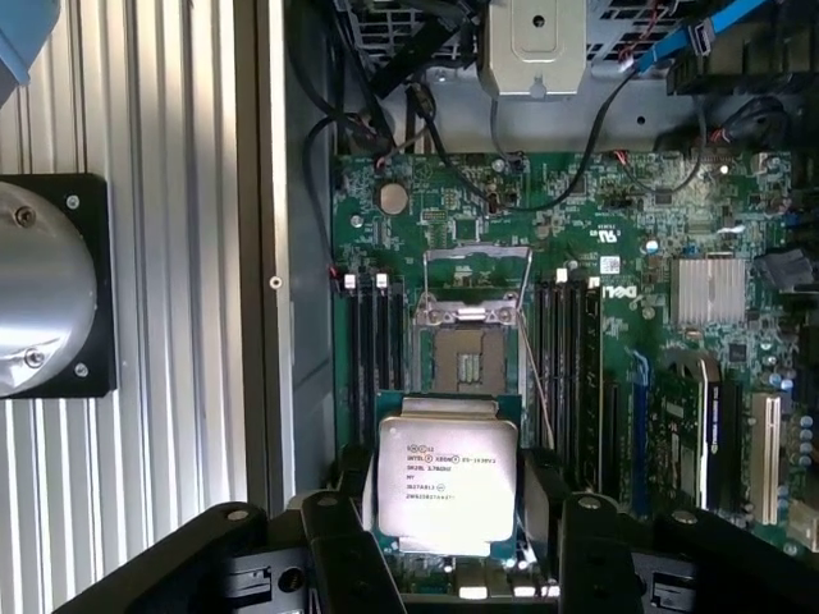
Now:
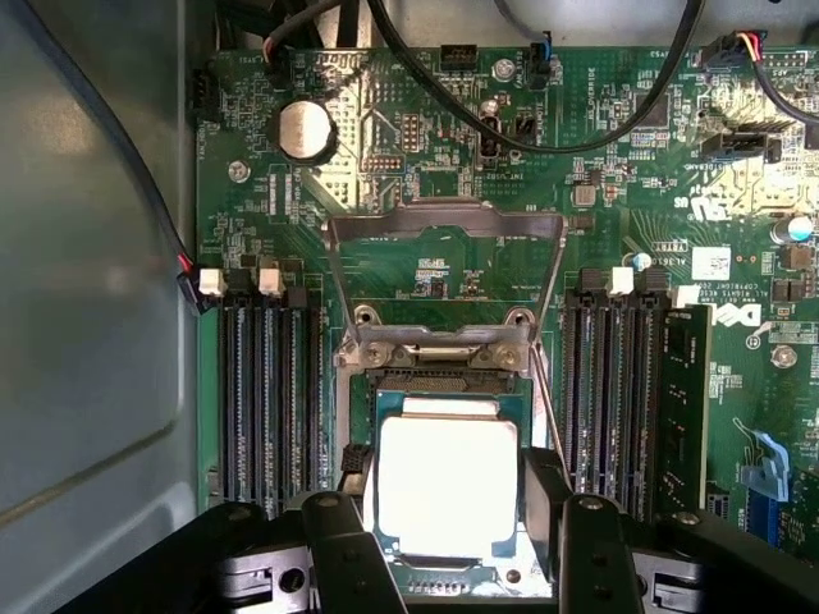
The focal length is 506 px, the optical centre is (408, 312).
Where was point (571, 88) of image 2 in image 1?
[534, 174]
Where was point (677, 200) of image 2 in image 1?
[591, 232]
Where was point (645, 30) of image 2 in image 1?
[571, 142]
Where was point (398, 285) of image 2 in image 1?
[445, 281]
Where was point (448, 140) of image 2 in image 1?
[470, 202]
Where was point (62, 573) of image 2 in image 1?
[310, 415]
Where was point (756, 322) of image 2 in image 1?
[634, 295]
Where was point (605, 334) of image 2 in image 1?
[555, 303]
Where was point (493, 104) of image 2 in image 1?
[494, 185]
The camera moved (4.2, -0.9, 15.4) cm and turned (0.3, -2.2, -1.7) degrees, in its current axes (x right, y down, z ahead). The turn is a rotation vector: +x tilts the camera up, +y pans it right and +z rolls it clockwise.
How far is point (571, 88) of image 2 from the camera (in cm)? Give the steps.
Match in image 1: (534, 174)
Lens distortion: small
Without the rotation = (534, 174) rotated by (-0.3, 2.2, 1.7) degrees = (559, 180)
Disparity in y = 180 - 88 = 92 px
Pixels from centre = 180 - 312 = -132 px
Depth = (focal length * move down - pixels from centre * move ahead) / disparity = (506 * (-0.9) - (-132) * 15.4) / 92 = (-455.4 - (-2032.8)) / 92 = 1577.4 / 92 = 17.1 cm
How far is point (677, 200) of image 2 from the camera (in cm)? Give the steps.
Match in image 1: (591, 232)
Lens distortion: small
Without the rotation = (591, 232) rotated by (-0.3, 2.2, 1.7) degrees = (615, 239)
Disparity in x = 615 - 677 = -62 px
Pixels from centre = 615 - 408 = 207 px
Depth = (focal length * move right - pixels from centre * move ahead) / disparity = (506 * 4.2 - 207 * 15.4) / (-62) = (2125.2 - 3187.8) / (-62) = -1062.6 / (-62) = 17.1 cm
